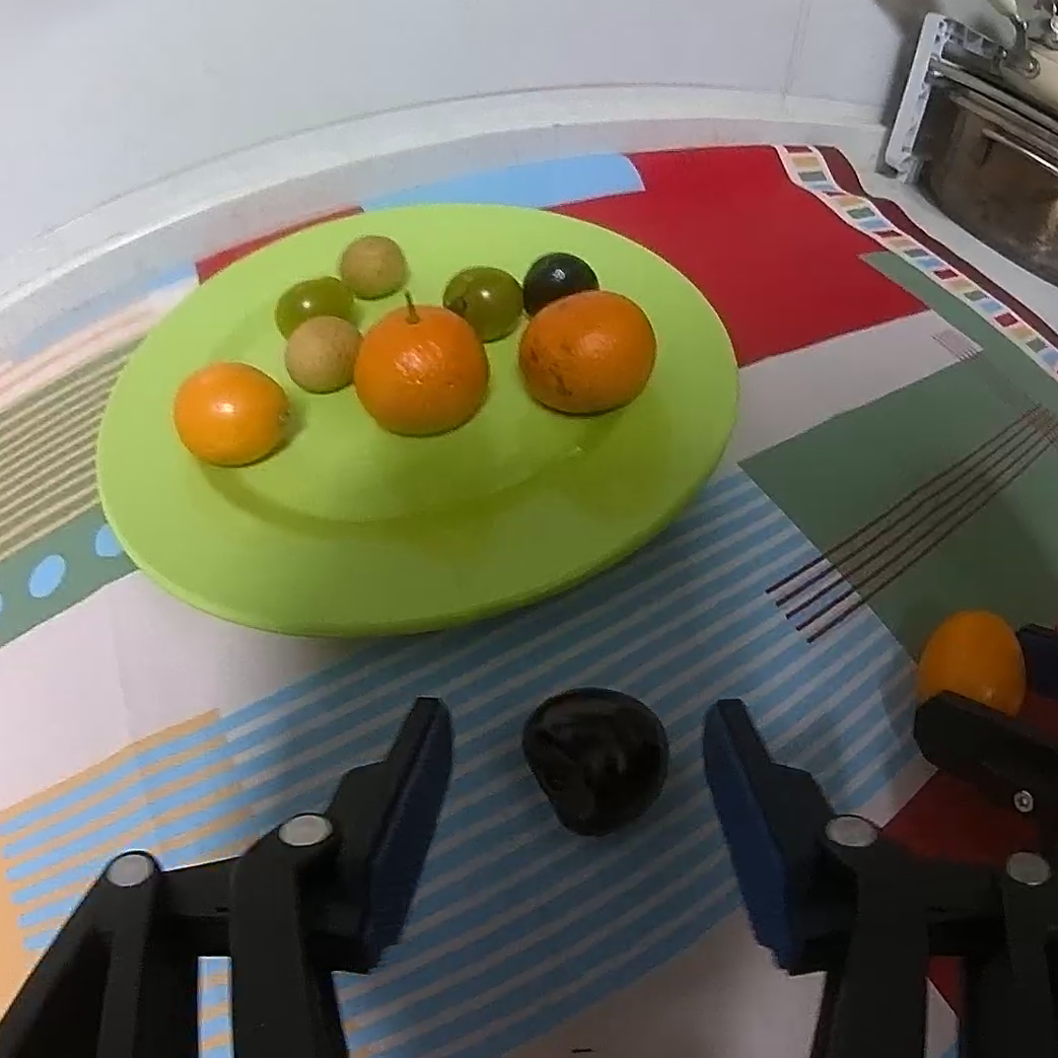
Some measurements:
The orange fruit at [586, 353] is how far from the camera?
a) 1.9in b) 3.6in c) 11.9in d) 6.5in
d
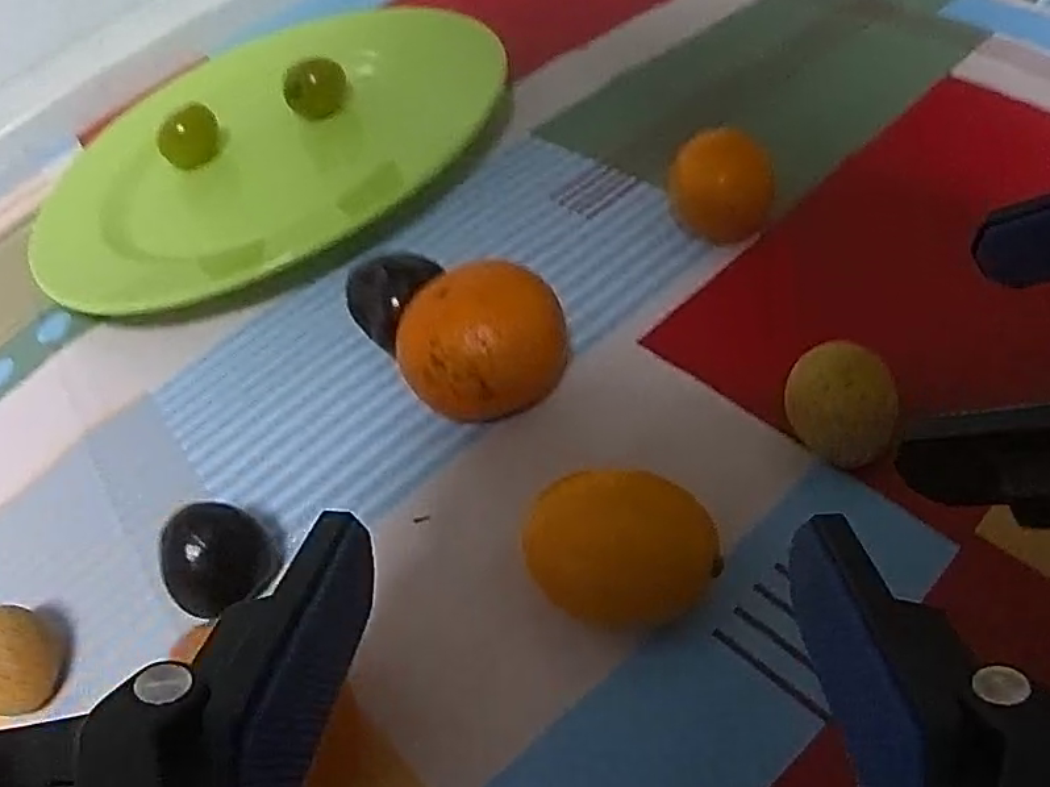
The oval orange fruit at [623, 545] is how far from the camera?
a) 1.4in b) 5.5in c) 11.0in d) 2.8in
b
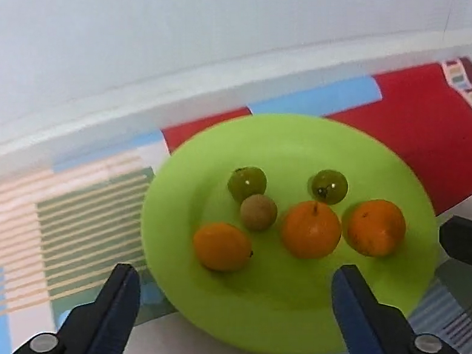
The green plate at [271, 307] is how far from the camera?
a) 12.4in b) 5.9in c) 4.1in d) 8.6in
d
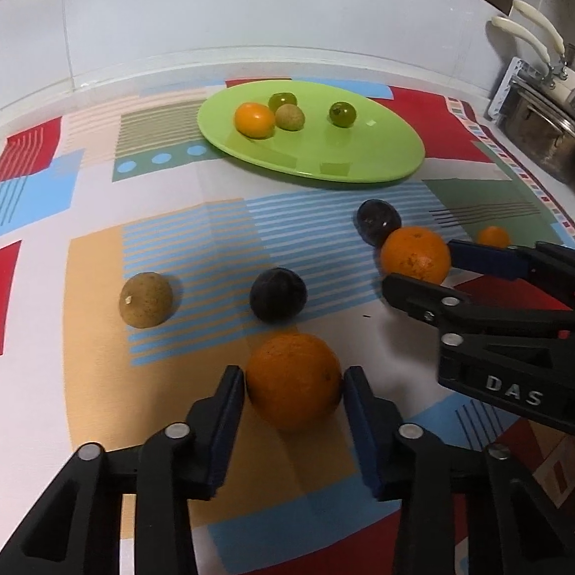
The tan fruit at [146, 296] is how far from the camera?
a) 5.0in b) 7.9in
a
